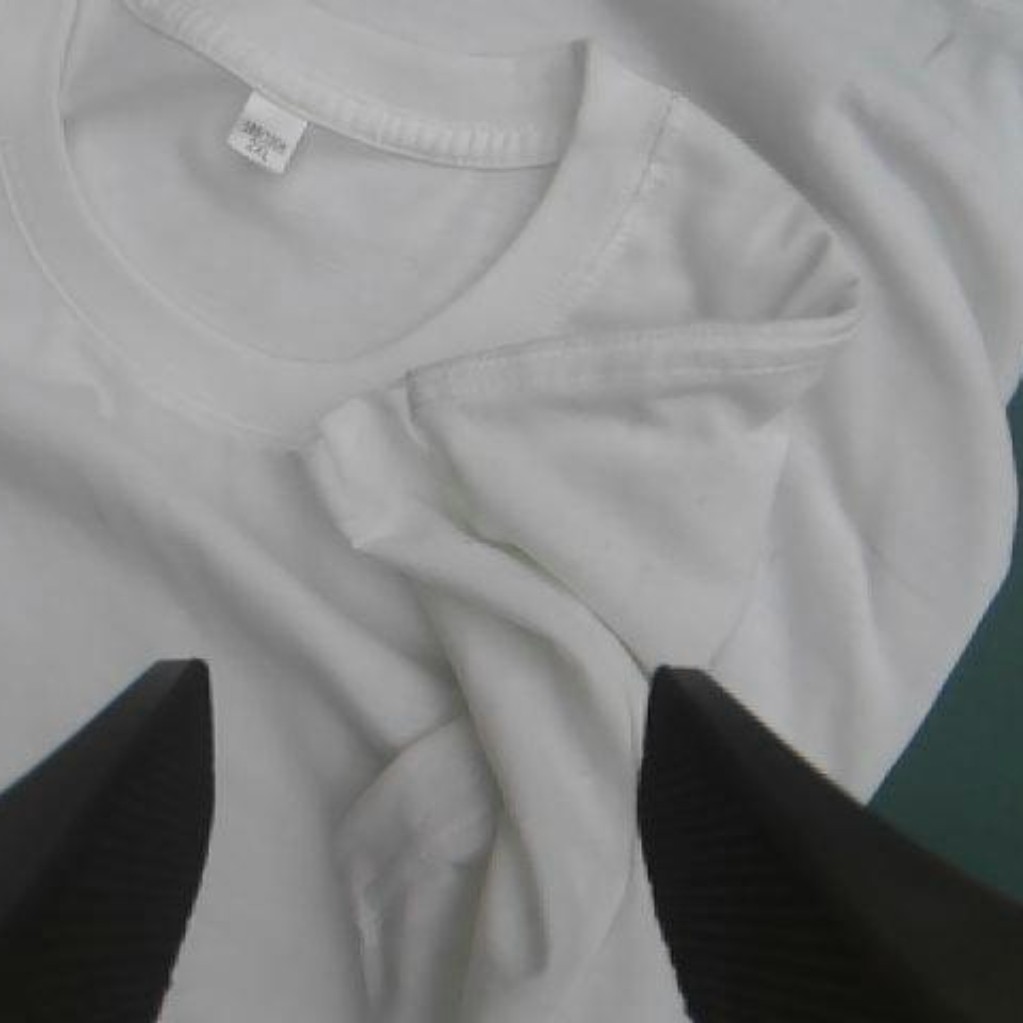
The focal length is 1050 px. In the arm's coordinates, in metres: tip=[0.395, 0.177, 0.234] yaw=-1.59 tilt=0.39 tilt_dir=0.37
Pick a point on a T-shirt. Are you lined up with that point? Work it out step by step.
T-shirt: pixel (433, 367)
Going straight down, the gripper lands at: (500, 599)
Gap right in the image ≈ -0.017 m
Gap up in the image ≈ 0.054 m
Image right, in the arm's axes = (cos(yaw), sin(yaw)) = (cos(-1.59), sin(-1.59)) = (-0.019, -1.000)
Image up, in the arm's axes = (-sin(yaw), cos(yaw)) = (1.000, -0.019)
Move = gap right * image right + gap up * image up = -0.017 * (-0.019, -1.000) + 0.054 * (1.000, -0.019) = (0.054, 0.016) m
Target = tip + move = (0.395, 0.177) + (0.054, 0.016) = (0.449, 0.193) m
Distance to move = sqrt(0.054^2 + 0.016^2) = 0.056 m
Lined up (within 0.02 m)? 0.056 >= 0.02, so no
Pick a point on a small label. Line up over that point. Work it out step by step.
Small label: pixel (269, 133)
Going straight down, the gripper lands at: (500, 599)
Gap right in the image ≈ -0.063 m
Gap up in the image ≈ 0.115 m
Image right, in the arm's axes = (cos(yaw), sin(yaw)) = (cos(-1.59), sin(-1.59)) = (-0.019, -1.000)
Image up, in the arm's axes = (-sin(yaw), cos(yaw)) = (1.000, -0.019)
Move = gap right * image right + gap up * image up = -0.063 * (-0.019, -1.000) + 0.115 * (1.000, -0.019) = (0.116, 0.061) m
Target = tip + move = (0.395, 0.177) + (0.116, 0.061) = (0.511, 0.238) m
Distance to move = sqrt(0.116^2 + 0.061^2) = 0.131 m
Lined up before the move (within 0.02 m)? 0.131 >= 0.02, so no
